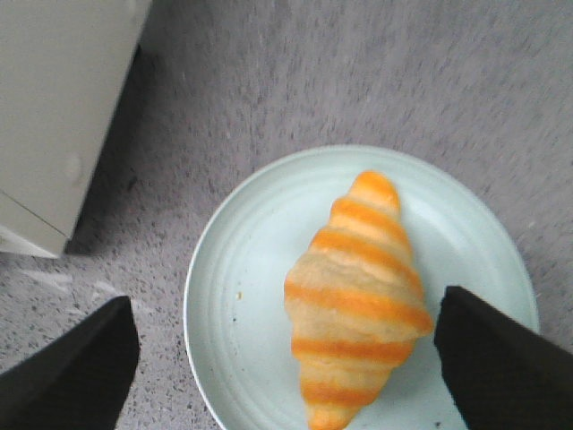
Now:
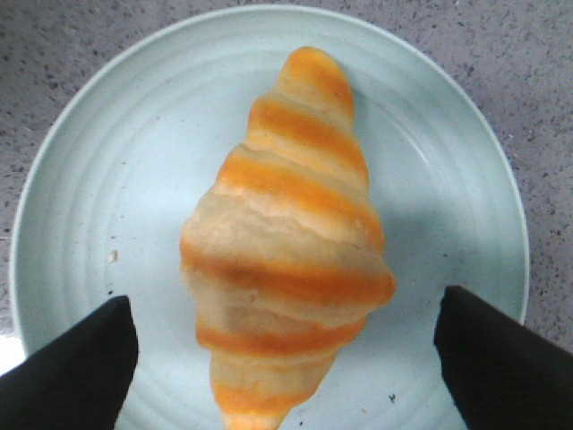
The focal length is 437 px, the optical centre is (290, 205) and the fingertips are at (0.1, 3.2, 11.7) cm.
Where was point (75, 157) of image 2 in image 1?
[224, 230]
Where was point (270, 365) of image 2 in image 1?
[343, 366]
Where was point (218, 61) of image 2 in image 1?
[312, 178]
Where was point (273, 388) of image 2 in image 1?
[345, 382]
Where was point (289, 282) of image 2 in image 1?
[356, 304]
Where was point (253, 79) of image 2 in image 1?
[334, 189]
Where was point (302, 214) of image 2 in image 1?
[365, 264]
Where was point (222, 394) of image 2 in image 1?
[308, 389]
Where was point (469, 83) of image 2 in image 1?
[487, 199]
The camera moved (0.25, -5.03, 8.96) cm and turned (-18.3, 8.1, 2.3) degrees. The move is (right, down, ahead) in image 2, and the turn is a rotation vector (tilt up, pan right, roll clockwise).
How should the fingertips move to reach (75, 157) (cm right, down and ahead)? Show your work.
Match in image 1: (224, 230)
Lens distortion: small
Corrected for the turn = (224, 230) rotated by (18.3, -8.1, -2.3) degrees = (153, 90)
Parallax in x = 153 − 75 = 78 px
Pixels from centre = 153 − 290 = -137 px
Depth = (focal length × move right − pixels from centre × move ahead) / parallax = (437 × 0.25 − (-137) × 8.96) / 78 = (109.25 − (-1227.52)) / 78 = 1336.77 / 78 = 17.1 cm
Right of the camera = (x − centre x) × depth / focal length = (75 − 290) × 17.1 / 437 = -8.4 cm
Down from the camera = (y − centre y) × depth / focal length = (157 − 205) × 17.1 / 437 = -1.9 cm
Offset = (right, down, depth) − fingertips = (-8.4, -1.9, 17.1) − (0.1, 3.2, 11.7) = (-8.5, -5.1, 5.4) cm
If I closed now, would that point be between the fingertips? no
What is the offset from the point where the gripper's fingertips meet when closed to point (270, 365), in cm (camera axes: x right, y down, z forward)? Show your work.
Match in image 1: (343, 366)
Lens distortion: small
Corrected for the turn = (343, 366) rotated by (18.3, -8.1, -2.3) degrees = (282, 218)
Parallax in y = 218 − 365 = -147 px
Pixels from centre = 218 − 205 = 13 px
Depth = (focal length × move down − pixels from centre × move ahead) / parallax = (437 × (-5.03) − 13 × 8.96) / (-147) = (-2198.11 − 116.48) / (-147) = -2314.59 / (-147) = 15.7 cm
Right of the camera = (x − centre x) × depth / focal length = (270 − 290) × 15.7 / 437 = -0.7 cm
Down from the camera = (y − centre y) × depth / focal length = (365 − 205) × 15.7 / 437 = 5.7 cm
Offset = (right, down, depth) − fingertips = (-0.7, 5.7, 15.7) − (0.1, 3.2, 11.7) = (-0.8, 2.5, 4.0) cm
If I closed now, would that point be between the fingertips? no
